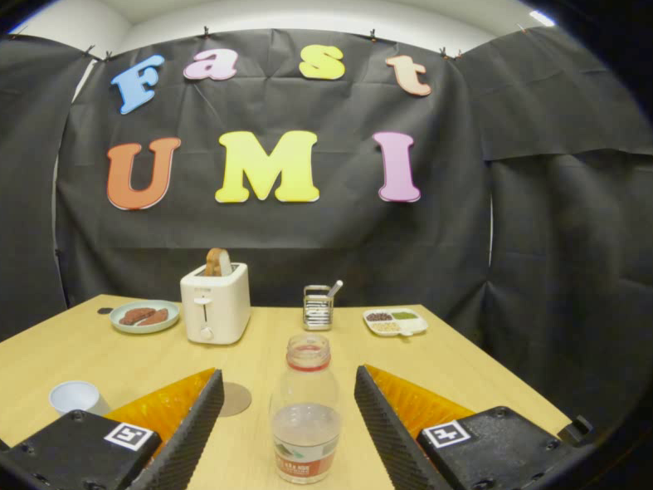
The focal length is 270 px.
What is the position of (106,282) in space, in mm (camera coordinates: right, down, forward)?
(-882, 161, 830)

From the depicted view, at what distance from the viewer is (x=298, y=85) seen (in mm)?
912

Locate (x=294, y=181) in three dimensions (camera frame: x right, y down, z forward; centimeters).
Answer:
(-10.3, -25.0, 90.4)

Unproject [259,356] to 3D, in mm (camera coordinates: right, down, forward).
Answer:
(-130, 257, 492)

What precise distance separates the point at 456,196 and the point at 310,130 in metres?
0.626

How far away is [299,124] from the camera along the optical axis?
0.919m

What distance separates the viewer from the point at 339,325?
0.678 metres

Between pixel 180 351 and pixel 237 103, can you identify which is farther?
pixel 237 103

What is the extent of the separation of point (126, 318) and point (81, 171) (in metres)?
0.828

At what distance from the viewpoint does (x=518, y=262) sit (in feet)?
2.843

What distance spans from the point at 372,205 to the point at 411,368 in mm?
632

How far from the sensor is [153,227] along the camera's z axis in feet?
2.751

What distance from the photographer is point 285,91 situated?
90.7 centimetres

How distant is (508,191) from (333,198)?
2.368ft

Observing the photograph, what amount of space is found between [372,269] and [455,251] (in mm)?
357

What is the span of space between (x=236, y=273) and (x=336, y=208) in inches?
18.09

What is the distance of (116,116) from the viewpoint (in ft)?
2.644

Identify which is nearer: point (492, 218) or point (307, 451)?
point (307, 451)

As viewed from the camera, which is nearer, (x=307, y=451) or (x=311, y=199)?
(x=307, y=451)

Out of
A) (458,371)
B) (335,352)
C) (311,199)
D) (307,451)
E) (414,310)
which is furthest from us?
(311,199)

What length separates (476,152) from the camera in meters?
0.984

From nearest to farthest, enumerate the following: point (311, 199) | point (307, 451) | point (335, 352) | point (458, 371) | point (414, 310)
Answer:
point (307, 451) < point (458, 371) < point (335, 352) < point (414, 310) < point (311, 199)

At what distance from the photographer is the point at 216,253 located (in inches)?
23.42
